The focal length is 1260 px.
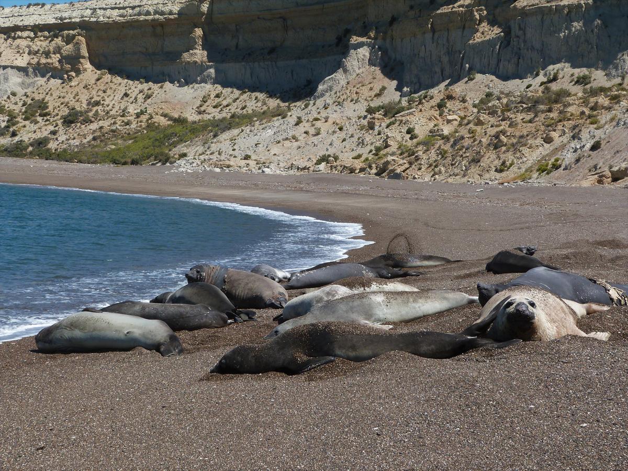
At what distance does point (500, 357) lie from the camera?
889cm

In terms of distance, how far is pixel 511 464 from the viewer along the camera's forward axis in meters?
6.02

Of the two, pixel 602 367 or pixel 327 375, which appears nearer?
pixel 602 367

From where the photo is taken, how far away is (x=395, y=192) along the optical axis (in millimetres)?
47250

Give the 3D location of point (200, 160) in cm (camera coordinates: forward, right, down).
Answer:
(7787, -704, -464)

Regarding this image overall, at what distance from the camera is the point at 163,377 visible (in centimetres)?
1034

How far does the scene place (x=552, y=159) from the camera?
47.8 m

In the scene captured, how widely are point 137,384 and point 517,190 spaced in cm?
3294

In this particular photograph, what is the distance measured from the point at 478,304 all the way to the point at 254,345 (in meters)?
2.87

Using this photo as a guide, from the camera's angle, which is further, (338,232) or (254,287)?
(338,232)

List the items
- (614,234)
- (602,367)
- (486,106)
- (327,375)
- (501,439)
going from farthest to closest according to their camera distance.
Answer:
1. (486,106)
2. (614,234)
3. (327,375)
4. (602,367)
5. (501,439)

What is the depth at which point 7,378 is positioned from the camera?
35.9 feet

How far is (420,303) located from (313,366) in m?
2.95

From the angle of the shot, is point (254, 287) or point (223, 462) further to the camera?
point (254, 287)

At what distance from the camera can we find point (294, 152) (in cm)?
7337

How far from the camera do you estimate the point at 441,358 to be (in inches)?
378

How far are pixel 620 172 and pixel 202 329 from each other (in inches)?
1121

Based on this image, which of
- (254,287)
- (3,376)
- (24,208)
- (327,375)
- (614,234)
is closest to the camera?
(327,375)

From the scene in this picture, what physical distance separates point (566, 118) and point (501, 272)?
37062 mm

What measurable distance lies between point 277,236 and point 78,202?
19773mm

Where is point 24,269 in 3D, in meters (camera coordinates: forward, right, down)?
(22.36, -5.13, 0.61)

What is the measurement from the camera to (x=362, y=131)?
71437 millimetres

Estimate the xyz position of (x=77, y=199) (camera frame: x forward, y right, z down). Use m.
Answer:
(51.06, -9.60, -1.45)
